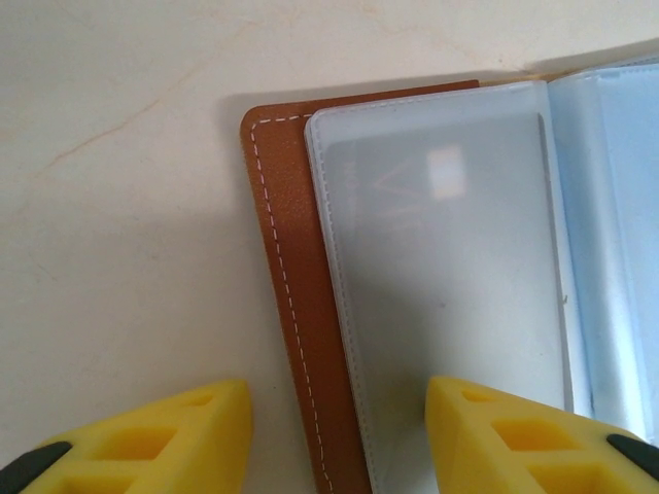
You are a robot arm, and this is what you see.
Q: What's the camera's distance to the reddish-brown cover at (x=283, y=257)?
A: About 87 millimeters.
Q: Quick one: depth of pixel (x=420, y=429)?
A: I'd estimate 97 millimeters.
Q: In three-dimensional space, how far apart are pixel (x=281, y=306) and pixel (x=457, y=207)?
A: The distance is about 47 millimeters.
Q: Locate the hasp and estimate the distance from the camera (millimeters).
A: This photo doesn't show any hasp.
